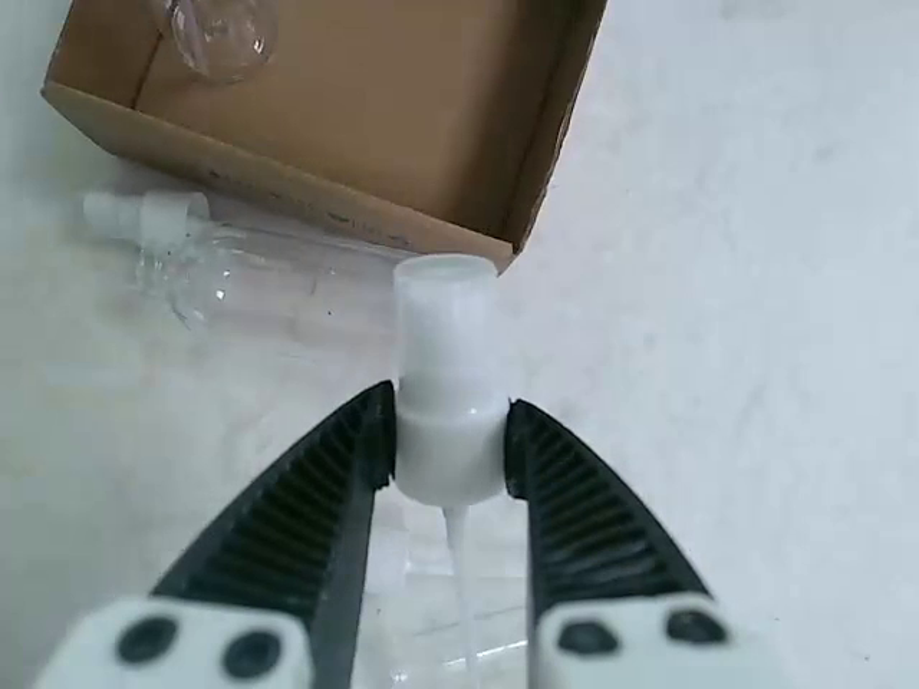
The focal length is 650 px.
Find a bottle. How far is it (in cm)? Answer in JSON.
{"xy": [295, 294], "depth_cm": 26.0}
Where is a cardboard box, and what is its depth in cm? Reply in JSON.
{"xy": [404, 122], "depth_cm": 28.3}
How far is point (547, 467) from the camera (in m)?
0.116
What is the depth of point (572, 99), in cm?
24.5
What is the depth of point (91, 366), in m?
0.248
